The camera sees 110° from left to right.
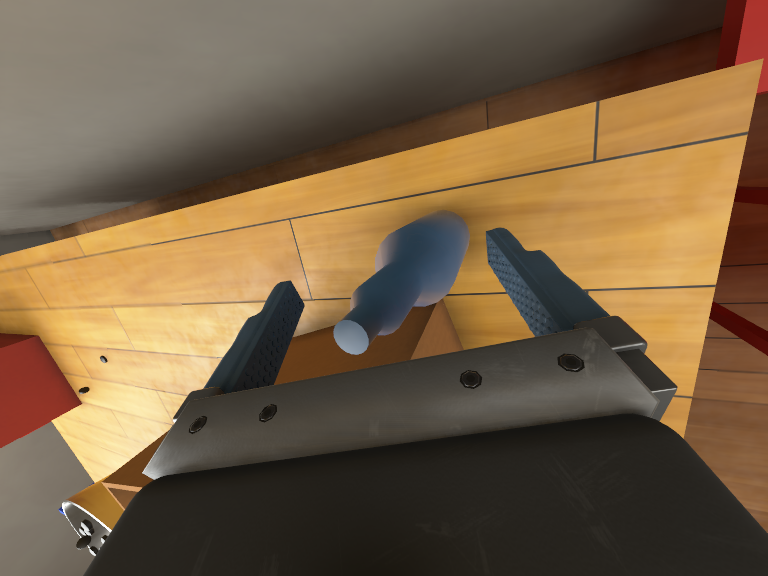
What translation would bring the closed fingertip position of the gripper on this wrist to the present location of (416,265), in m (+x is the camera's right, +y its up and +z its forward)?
(0.020, 0.006, 0.029)

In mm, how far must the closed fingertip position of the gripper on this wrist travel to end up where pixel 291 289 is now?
56

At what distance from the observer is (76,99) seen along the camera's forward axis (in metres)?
0.45

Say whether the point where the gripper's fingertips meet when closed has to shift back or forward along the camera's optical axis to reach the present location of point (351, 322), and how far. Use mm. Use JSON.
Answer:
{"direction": "back", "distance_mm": 35}

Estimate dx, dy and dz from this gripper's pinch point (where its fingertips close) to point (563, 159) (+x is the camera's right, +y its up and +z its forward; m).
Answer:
(0.173, 0.116, 0.108)

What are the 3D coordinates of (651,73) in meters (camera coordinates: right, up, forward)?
(0.712, 0.571, 0.717)

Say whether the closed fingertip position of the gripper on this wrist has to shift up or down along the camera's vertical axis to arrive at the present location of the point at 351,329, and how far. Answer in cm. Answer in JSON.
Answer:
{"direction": "down", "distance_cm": 2.8}

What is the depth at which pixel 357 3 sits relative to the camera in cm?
35.5

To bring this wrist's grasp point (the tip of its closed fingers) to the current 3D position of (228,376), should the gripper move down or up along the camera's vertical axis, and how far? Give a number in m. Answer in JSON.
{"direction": "down", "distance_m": 0.043}

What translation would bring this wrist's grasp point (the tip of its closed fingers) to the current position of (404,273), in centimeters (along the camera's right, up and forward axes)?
(1.1, -0.1, 1.0)

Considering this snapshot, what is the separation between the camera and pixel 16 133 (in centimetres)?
52.6

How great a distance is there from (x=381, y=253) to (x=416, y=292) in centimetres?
5.7

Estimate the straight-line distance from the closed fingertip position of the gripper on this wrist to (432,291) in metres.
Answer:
0.06

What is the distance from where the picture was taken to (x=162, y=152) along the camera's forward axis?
2.620 ft

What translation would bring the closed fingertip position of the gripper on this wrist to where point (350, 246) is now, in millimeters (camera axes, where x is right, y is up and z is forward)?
(-49, 49, 226)

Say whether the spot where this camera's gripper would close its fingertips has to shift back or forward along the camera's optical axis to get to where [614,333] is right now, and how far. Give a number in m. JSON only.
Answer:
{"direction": "back", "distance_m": 0.083}

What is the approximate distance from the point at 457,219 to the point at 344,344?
0.710 feet

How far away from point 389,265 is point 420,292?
0.03 m

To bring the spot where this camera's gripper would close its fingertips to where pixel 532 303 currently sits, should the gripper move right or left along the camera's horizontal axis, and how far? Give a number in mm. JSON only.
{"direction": "right", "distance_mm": 51}

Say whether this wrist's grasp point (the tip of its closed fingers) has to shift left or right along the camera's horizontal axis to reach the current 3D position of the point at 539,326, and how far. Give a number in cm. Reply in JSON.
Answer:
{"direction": "right", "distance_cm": 5.4}
